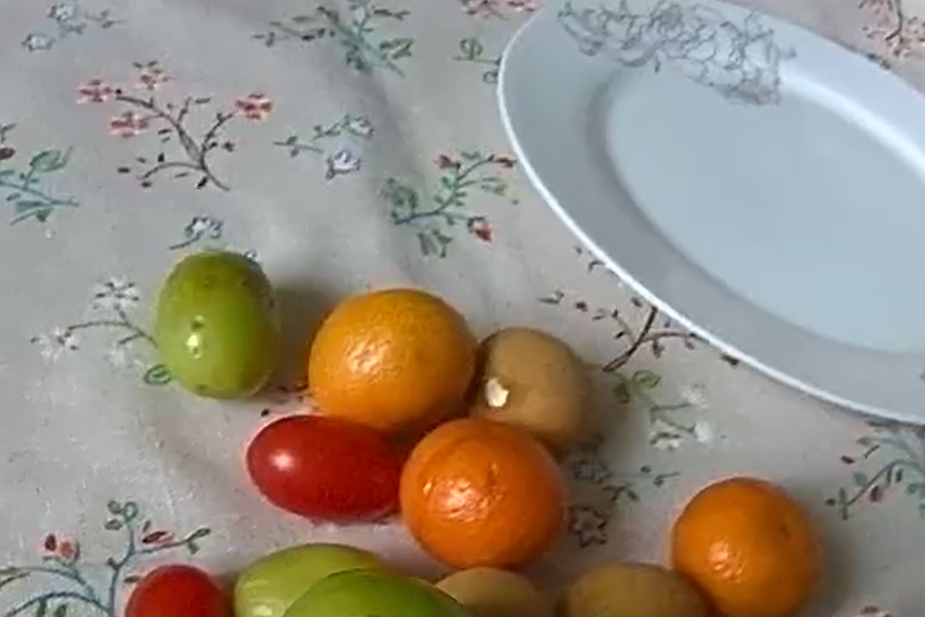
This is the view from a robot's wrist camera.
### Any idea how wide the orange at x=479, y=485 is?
3.1 cm

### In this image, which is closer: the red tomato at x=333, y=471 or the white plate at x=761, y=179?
the red tomato

